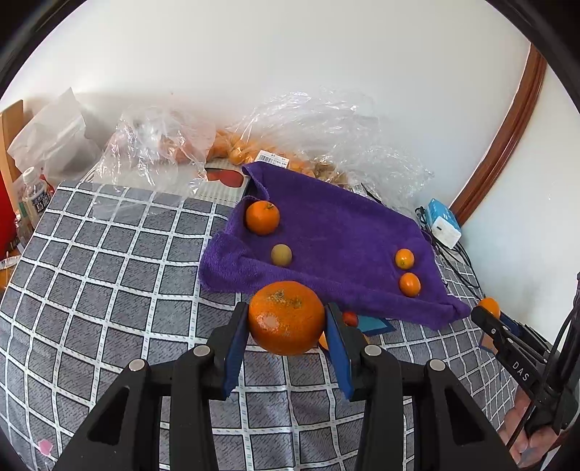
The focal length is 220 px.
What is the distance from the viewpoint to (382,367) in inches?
2.58

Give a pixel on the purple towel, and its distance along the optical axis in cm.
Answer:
(334, 232), 32.5 cm

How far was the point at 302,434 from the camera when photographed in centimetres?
13.5

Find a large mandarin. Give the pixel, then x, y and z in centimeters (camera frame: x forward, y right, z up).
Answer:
[286,317], at (10.0, 0.0, -3.0)

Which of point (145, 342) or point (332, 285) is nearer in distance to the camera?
point (145, 342)

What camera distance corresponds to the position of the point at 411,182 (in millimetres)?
431

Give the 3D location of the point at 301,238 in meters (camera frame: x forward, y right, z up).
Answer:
(0.293, 0.020, 0.018)

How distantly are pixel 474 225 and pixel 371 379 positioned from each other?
30.08 inches

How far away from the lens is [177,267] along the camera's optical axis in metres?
0.206

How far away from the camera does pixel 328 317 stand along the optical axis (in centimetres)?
10.7

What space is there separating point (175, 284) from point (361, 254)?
0.249m

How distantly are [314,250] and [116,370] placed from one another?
259mm

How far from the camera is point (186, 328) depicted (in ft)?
0.551

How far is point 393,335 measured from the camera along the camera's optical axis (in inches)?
9.58

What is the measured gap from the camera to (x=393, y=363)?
6.7 centimetres

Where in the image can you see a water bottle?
(34, 196)

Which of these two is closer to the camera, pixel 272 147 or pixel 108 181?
pixel 108 181

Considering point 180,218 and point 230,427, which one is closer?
point 230,427

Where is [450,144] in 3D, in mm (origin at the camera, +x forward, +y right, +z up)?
(438, 453, 297)

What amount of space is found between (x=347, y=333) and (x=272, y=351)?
0.039 meters
